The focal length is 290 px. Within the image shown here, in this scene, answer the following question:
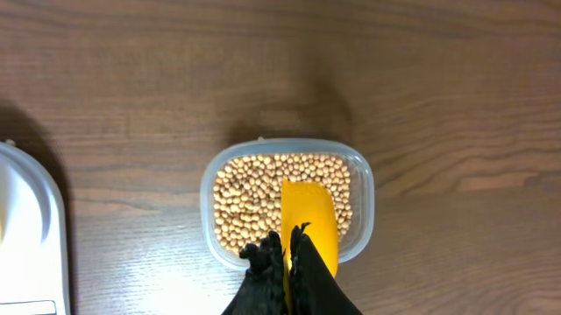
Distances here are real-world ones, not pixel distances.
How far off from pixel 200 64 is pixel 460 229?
38.4cm

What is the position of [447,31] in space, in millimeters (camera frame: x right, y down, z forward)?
(208, -152, 345)

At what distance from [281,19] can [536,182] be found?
0.399 m

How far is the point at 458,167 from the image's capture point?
14.26 inches

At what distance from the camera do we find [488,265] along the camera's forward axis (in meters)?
0.381

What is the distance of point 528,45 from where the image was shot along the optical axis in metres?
0.362

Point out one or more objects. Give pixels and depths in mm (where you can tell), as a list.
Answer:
- yellow scoop (311, 218)
- tan beans (246, 201): 267 mm
- clear tub (207, 201)

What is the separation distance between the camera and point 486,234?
1.235 feet

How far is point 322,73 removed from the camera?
32.7 centimetres

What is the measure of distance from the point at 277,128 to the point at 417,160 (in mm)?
181

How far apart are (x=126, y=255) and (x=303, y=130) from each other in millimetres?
242

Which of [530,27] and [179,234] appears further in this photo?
[530,27]

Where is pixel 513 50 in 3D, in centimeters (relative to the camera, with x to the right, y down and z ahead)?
(30.1, -13.5, 36.0)

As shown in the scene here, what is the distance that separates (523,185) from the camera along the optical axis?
379mm

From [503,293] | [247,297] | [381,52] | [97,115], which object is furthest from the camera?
[503,293]

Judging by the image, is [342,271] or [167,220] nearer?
[167,220]

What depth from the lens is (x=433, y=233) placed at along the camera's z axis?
0.365 metres

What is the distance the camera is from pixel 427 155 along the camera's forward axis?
1.163ft
